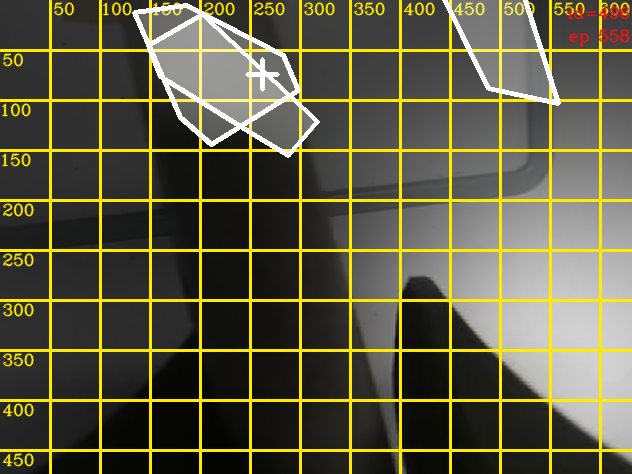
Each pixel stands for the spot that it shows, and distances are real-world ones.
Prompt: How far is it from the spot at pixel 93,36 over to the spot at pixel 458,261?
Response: About 130 mm.

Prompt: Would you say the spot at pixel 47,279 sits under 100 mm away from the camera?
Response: No.

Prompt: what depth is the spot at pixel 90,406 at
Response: About 230 mm.

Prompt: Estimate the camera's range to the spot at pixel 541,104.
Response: About 210 mm.

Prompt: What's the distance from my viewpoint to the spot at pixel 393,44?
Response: About 202 mm.

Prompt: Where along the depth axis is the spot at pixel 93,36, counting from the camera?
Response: About 195 mm.

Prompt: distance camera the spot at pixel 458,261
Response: About 227 mm.

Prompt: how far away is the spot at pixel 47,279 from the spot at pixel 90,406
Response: About 44 mm.

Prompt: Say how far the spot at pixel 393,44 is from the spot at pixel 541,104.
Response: About 50 mm.

